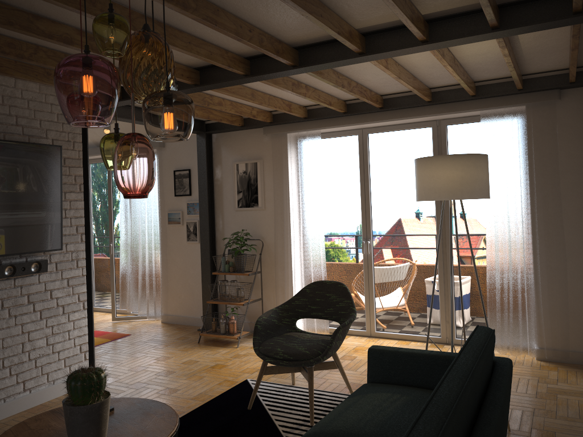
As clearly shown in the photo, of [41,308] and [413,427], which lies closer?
[413,427]

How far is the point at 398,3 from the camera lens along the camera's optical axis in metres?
2.44

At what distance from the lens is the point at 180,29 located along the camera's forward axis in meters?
2.95

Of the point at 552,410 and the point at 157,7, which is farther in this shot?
the point at 552,410

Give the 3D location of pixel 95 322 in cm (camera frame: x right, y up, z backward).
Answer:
(-261, -166, -670)

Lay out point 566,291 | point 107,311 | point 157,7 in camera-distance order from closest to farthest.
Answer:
point 157,7
point 566,291
point 107,311

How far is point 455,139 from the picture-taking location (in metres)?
5.01

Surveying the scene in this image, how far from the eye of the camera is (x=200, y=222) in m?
6.02

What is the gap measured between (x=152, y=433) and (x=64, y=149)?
2941 mm

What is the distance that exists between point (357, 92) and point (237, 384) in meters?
2.66

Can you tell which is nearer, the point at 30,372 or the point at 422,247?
the point at 30,372

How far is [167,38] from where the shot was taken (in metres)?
2.84

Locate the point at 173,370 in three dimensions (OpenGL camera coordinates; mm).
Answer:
(-1067, -1564, -4556)

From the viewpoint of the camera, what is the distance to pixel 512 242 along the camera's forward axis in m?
4.46

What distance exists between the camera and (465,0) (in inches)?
106

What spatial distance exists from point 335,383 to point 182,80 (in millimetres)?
2640

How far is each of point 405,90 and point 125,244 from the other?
13.5 ft

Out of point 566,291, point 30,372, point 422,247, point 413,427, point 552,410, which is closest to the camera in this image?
point 413,427

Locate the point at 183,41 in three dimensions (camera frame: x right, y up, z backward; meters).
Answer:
(-0.64, 0.91, -2.96)

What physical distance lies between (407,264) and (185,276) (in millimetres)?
2786

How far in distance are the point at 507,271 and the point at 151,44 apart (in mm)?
3821

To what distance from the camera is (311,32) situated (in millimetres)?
3095

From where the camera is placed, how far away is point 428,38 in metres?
2.99
